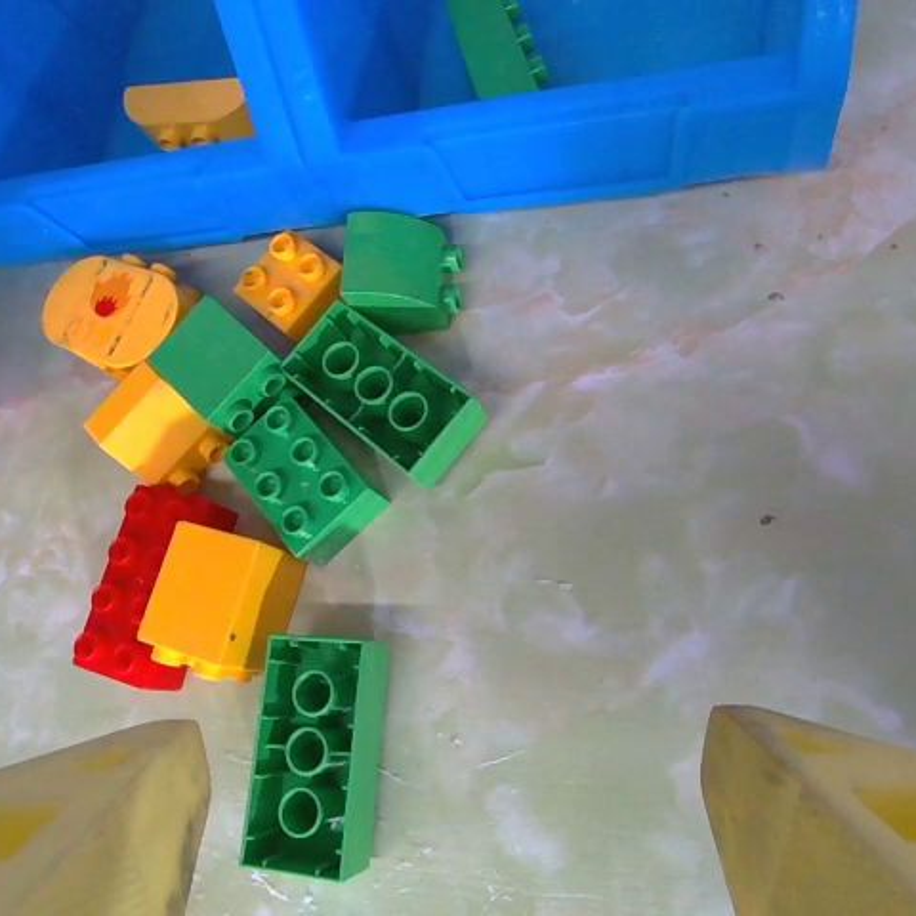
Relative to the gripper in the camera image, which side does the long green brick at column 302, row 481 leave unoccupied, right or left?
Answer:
right
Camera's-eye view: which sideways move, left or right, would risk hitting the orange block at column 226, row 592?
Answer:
left
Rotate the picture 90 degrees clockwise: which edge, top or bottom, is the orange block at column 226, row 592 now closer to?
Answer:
top
